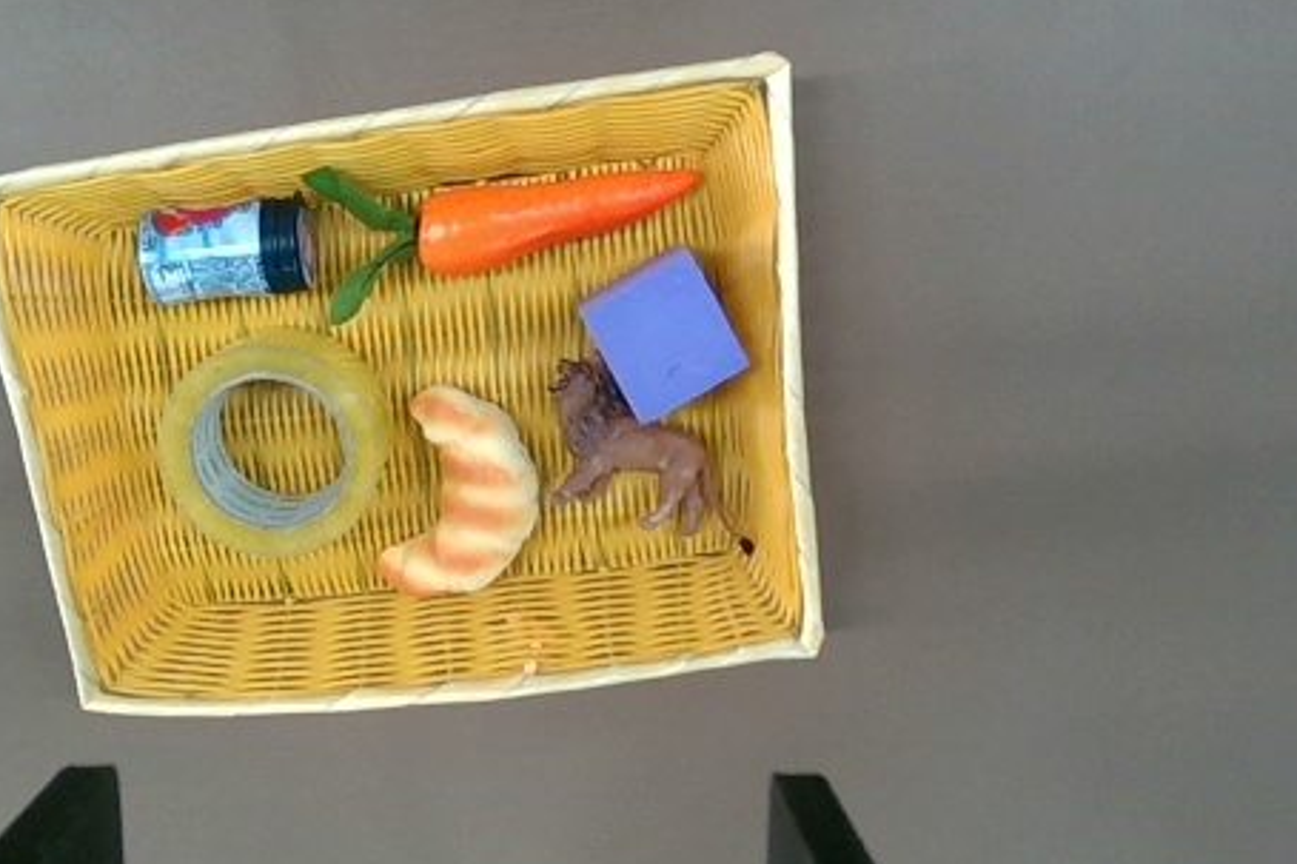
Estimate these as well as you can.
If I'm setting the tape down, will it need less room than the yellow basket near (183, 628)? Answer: Yes.
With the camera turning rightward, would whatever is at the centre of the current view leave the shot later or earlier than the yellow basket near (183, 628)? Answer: Later.
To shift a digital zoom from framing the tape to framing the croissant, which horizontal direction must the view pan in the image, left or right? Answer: Right.
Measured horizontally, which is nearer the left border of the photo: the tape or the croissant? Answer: The tape.
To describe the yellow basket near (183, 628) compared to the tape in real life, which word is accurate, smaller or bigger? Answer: Bigger.
